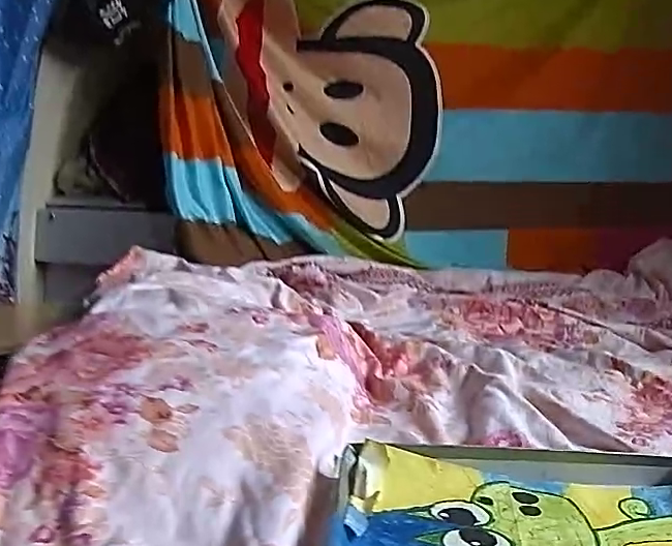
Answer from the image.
What's the camera's distance to point (510, 396)? I need it in feet.
2.6 ft
distance camera point (102, 450)
I need it in feet.
1.6 ft
Can you tell how far point (279, 268) is from the camera? I need it in feet.
4.5 ft
